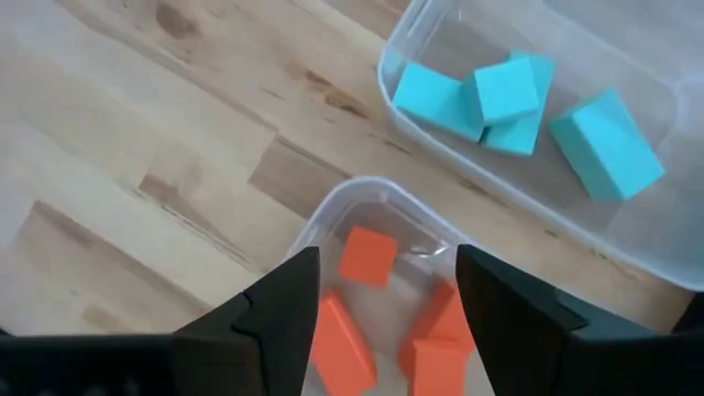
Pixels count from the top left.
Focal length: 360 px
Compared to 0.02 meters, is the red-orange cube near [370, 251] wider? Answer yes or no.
Yes
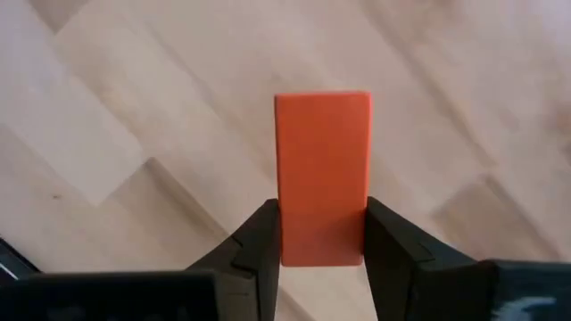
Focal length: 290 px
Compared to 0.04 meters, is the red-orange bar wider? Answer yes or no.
No
